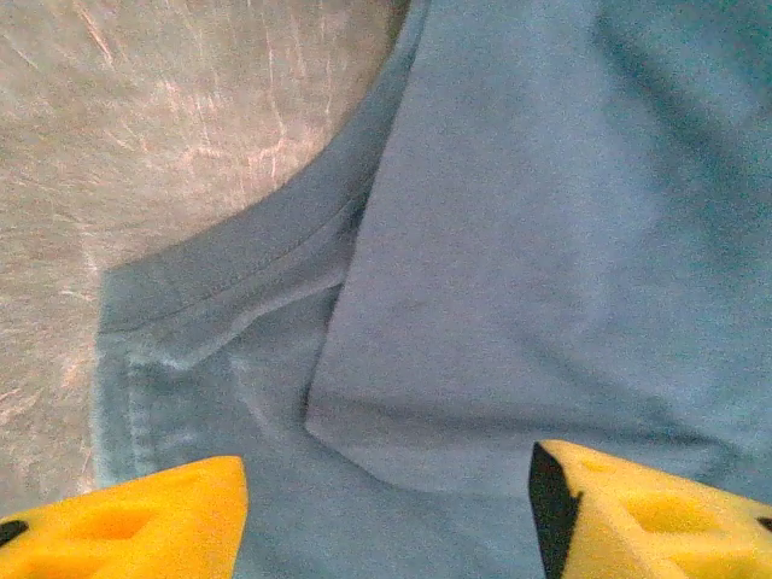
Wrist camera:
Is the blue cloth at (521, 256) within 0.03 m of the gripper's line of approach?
no

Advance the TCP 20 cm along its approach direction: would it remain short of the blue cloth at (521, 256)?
no

